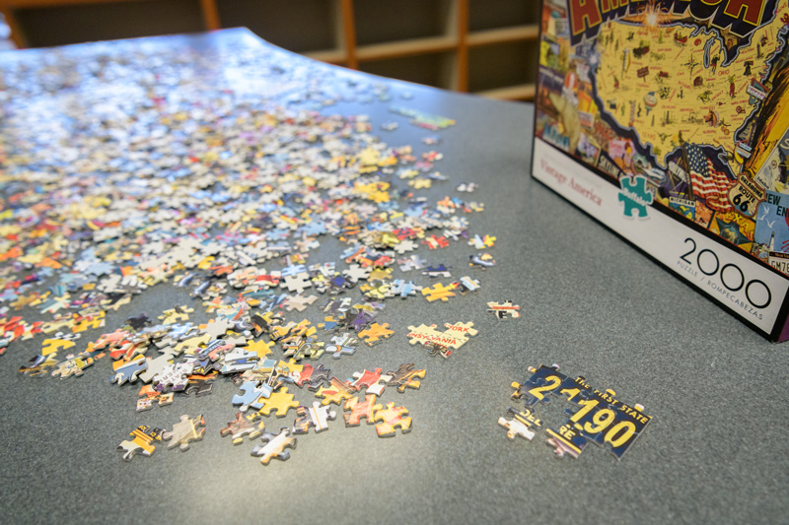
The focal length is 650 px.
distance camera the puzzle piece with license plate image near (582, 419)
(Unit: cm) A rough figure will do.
about 36 centimetres

